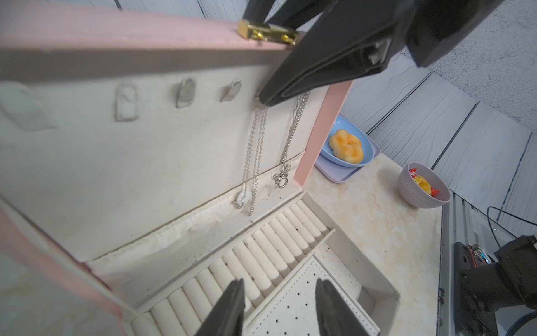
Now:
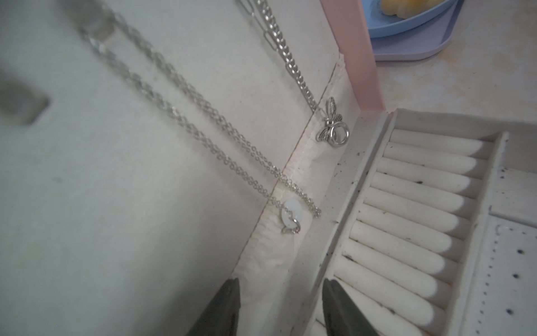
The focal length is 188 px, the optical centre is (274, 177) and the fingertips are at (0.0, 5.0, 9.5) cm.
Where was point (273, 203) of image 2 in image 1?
[243, 186]
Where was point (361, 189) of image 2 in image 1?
[270, 214]
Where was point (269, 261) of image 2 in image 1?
[216, 216]
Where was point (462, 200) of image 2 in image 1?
[307, 246]
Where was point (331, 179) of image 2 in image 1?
[259, 201]
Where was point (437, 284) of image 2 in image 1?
[278, 275]
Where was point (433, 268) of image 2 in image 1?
[281, 267]
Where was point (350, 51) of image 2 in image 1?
[308, 152]
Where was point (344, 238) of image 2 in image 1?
[248, 234]
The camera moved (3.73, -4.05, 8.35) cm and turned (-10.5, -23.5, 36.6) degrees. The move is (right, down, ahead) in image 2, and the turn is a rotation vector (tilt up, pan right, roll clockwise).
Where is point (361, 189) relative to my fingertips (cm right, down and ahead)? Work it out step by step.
In image 1: (270, 214)
Lens distortion: small
Corrected for the turn = (270, 214) rotated by (10.5, 23.5, -36.6) degrees = (360, 152)
Shift in y = 152 − 189 = -37 px
Pixels from centre = 152 − 177 = -25 px
Depth = (focal length × move down − pixels from centre × move ahead) / shift = (188 × (-4.05) − (-25) × 8.35) / (-37) = (-761.4 − (-208.75)) / (-37) = -552.65 / (-37) = 14.9 cm
Right of the camera = (x − centre x) × depth / focal length = (361 − 274) × 14.9 / 188 = 6.9 cm
Down from the camera = (y − centre y) × depth / focal length = (189 − 177) × 14.9 / 188 = 1.0 cm
From the fingertips = (right, down, depth) − fingertips = (6.9, 1.0, 14.9) − (0.0, 5.0, 9.5) = (6.9, -4.0, 5.4) cm
Is that point where the fingertips would close? no
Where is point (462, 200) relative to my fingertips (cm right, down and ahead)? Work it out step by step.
In image 1: (307, 246)
Lens distortion: small, but non-square pixels can throw off triangulation
Estimated depth ≈ 11.7 cm
Right of the camera ≈ 11.8 cm
Down from the camera ≈ 1.3 cm
From the fingertips = (right, down, depth) − fingertips = (11.8, 1.3, 11.7) − (0.0, 5.0, 9.5) = (11.8, -3.7, 2.2) cm
Is that point where the fingertips would close? no
